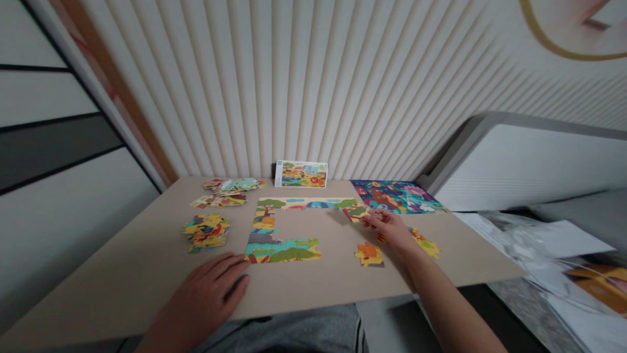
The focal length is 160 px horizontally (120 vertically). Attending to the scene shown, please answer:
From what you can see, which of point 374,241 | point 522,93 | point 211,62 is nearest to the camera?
point 374,241

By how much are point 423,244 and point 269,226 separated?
0.392 m

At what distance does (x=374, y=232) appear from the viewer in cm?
42.1

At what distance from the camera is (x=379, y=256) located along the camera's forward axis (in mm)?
369

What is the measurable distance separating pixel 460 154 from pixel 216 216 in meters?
0.783

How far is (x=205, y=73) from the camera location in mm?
1001

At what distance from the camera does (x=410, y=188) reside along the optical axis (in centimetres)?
65.1

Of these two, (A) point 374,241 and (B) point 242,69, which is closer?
(A) point 374,241

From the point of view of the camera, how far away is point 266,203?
48.0 cm

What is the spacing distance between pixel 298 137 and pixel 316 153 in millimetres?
217

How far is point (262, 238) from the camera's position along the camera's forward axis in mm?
377

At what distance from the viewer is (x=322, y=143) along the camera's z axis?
1.262m

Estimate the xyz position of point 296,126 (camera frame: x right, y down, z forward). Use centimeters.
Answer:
(-12.1, -48.8, 118.3)

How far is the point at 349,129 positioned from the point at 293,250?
3.520 ft

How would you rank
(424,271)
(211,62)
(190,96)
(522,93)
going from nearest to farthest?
(424,271)
(522,93)
(211,62)
(190,96)

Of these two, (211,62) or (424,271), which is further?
(211,62)

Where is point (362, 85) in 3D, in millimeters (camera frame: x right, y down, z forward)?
(299, -735, 963)

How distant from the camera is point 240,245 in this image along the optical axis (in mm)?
357

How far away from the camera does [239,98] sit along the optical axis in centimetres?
109.3

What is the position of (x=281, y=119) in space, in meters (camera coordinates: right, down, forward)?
(-0.227, -0.540, 1.164)

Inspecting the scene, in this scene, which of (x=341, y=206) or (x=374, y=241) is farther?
(x=341, y=206)

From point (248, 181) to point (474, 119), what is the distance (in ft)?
2.517

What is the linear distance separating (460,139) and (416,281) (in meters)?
0.568
